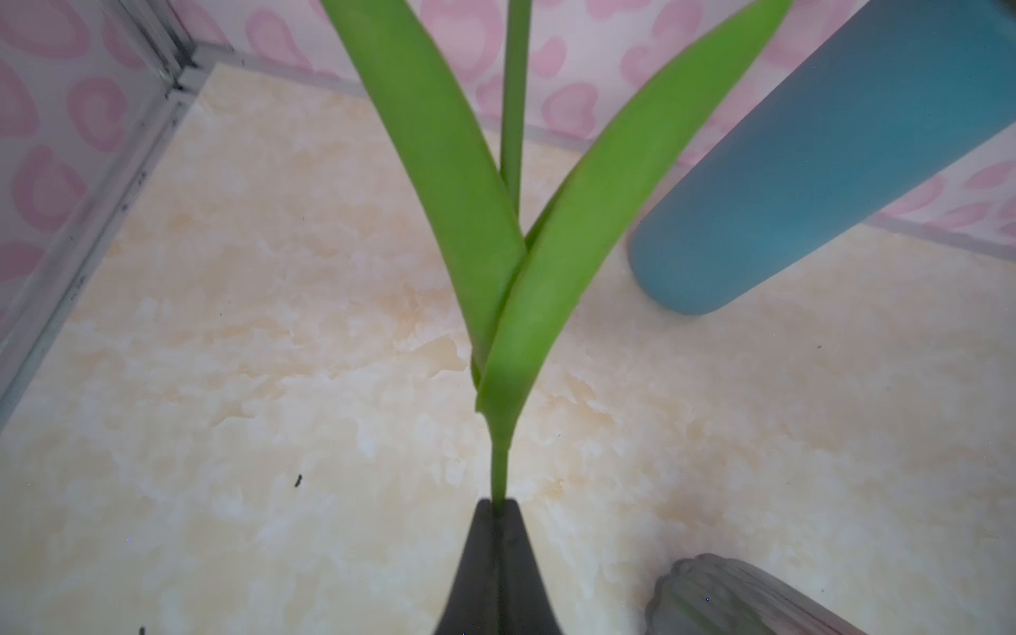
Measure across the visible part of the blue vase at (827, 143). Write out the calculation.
True size ≈ 7.9 cm
Edges: (786, 79), (873, 212)
Size in the image = sqrt((873 - 786)^2 + (212 - 79)^2) = 159 px
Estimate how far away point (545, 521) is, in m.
0.25
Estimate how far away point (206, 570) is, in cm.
21.9
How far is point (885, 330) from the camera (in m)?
0.34
